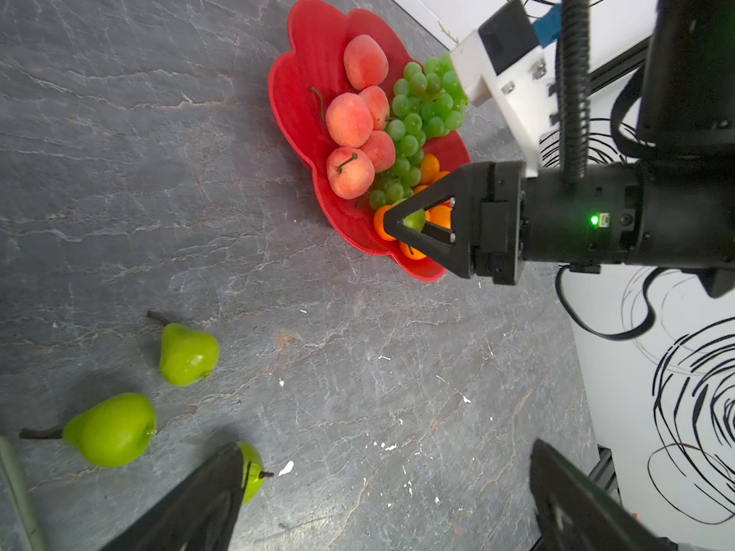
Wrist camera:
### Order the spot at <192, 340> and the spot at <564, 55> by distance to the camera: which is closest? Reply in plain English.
The spot at <564, 55> is nearer the lens.

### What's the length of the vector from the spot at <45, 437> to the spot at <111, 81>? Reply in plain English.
About 19.2 cm.

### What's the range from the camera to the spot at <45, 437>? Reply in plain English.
About 15.4 cm.

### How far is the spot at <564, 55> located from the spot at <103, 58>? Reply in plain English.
~26.3 cm

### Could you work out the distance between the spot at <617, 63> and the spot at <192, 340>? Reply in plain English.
roughly 86.2 cm

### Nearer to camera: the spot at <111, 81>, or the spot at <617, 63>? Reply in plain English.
The spot at <111, 81> is nearer the lens.

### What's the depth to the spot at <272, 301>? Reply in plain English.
About 23.8 cm from the camera.

